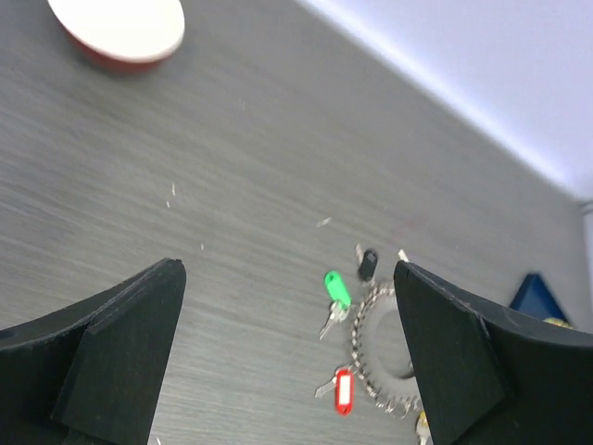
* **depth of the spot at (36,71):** 0.339 meters
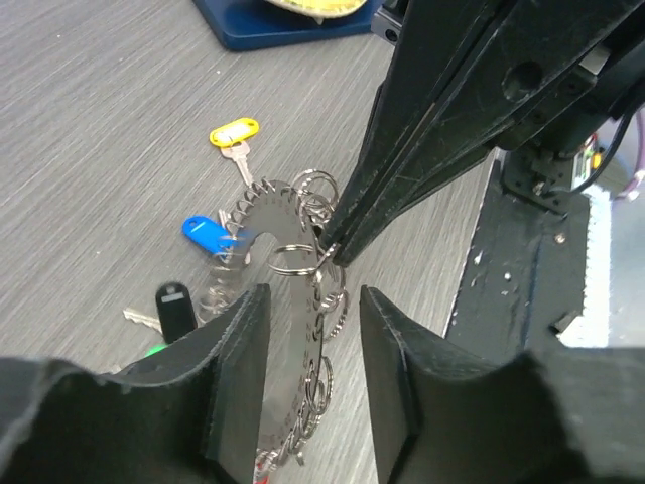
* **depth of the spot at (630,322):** 0.335 meters
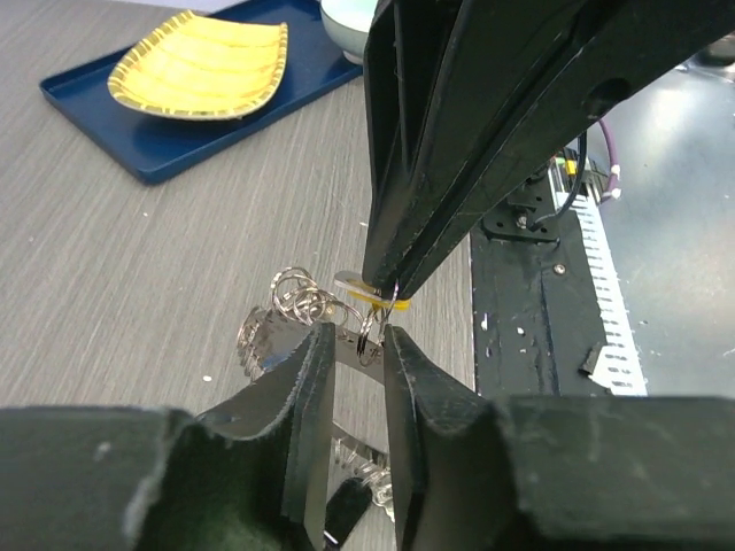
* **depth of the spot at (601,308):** 0.369 meters
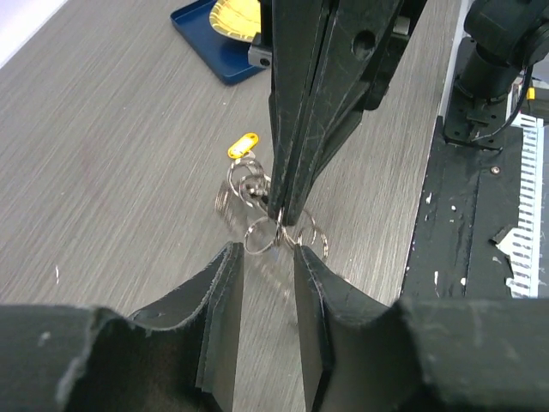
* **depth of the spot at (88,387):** 0.031 meters
